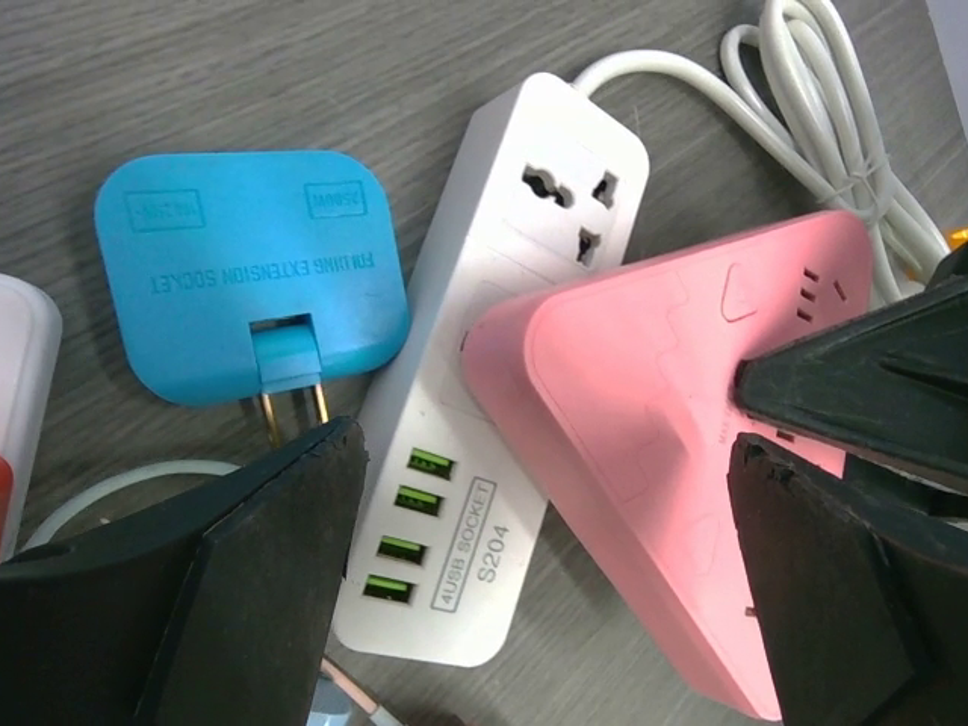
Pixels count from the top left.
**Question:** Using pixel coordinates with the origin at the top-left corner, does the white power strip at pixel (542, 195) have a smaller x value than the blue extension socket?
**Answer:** no

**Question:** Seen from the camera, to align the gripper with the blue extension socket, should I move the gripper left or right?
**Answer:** left

